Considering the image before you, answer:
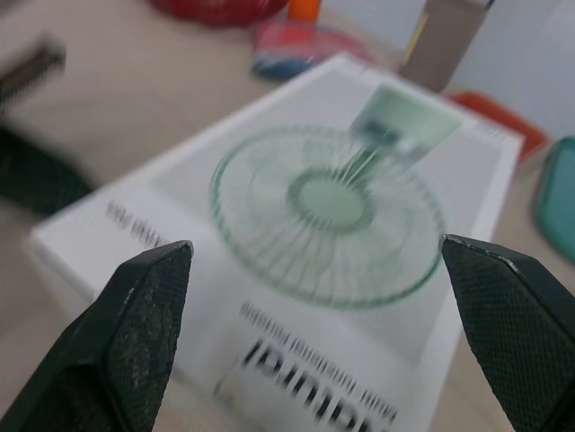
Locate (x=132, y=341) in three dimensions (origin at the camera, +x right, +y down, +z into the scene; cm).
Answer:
(-2.8, 2.2, 6.3)

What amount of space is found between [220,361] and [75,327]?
6.0 centimetres

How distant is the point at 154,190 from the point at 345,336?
103 mm

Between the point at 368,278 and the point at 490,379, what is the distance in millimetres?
65

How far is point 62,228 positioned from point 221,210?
0.064 metres

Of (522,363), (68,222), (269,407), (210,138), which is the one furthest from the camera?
(210,138)

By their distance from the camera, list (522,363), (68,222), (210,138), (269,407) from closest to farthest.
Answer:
(522,363) < (269,407) < (68,222) < (210,138)

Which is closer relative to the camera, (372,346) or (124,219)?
(372,346)

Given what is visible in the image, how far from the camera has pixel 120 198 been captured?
154 mm

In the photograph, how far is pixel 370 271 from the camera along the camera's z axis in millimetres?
143

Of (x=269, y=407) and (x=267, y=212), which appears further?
(x=267, y=212)

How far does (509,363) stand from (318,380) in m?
0.063

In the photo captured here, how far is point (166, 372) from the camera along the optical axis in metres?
0.079

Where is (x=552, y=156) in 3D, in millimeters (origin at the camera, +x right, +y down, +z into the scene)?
(325, -74, 425)

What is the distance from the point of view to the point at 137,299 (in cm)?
6.6

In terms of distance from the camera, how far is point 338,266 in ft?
0.461

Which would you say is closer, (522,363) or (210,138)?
(522,363)

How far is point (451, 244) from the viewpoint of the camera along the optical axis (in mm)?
97

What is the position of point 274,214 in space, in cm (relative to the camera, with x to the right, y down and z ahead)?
(-0.6, -0.1, 15.8)

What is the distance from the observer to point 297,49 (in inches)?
17.79

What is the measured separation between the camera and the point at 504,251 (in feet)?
0.259

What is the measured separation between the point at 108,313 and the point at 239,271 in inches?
2.85

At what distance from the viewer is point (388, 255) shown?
0.152 meters
